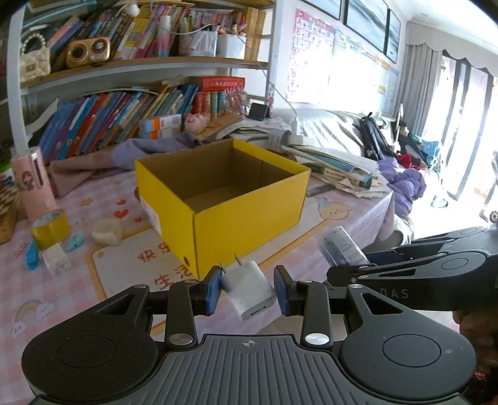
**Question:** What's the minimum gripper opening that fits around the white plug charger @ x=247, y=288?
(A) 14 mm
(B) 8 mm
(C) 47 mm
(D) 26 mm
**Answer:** D

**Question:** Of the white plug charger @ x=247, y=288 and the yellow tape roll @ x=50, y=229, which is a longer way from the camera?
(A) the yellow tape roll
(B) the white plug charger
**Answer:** A

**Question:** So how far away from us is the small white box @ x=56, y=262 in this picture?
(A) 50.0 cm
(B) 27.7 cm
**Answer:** B

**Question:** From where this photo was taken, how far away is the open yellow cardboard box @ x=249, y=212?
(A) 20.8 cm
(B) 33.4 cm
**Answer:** B

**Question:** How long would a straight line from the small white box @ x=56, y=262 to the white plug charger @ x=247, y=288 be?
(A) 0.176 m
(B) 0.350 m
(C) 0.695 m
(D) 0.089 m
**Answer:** B

